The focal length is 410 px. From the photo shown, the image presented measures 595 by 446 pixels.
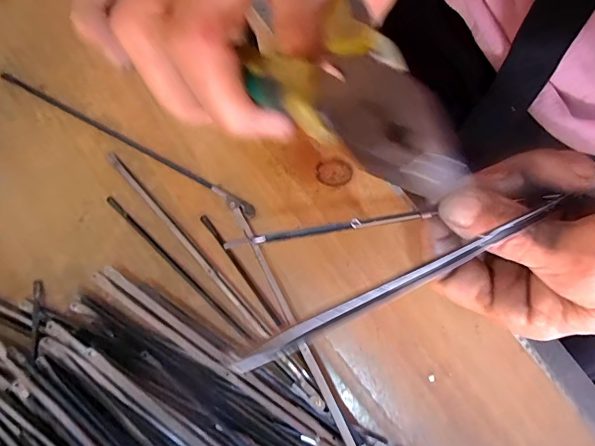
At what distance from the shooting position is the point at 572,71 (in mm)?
248

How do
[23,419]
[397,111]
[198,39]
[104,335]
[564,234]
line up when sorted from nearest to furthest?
[397,111]
[198,39]
[564,234]
[23,419]
[104,335]

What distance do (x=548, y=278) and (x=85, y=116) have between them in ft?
0.84

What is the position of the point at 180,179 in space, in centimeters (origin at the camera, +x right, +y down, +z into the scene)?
(-6.6, -2.5, 24.1)

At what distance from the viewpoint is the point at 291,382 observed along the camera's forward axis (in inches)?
8.19

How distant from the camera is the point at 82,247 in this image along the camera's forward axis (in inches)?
9.35

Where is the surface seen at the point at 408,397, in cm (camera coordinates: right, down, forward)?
(6.0, 9.4, 21.4)

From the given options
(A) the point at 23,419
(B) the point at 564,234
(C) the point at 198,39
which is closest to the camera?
(C) the point at 198,39

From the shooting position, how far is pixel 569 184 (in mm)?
161

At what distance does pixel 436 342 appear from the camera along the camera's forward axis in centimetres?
21.8

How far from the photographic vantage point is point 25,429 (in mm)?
189

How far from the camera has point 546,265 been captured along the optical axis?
14.9 centimetres

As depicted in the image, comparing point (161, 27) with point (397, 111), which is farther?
point (161, 27)

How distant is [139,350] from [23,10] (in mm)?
223

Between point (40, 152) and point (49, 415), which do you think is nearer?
point (49, 415)

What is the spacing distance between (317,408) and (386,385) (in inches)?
1.57

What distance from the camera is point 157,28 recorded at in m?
0.13

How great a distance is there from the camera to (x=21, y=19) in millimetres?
268

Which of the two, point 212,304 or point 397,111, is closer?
point 397,111

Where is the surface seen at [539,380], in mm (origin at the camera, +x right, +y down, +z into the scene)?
(132, 86, 212)

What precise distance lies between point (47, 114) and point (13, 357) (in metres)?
0.14

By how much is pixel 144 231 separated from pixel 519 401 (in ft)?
0.74
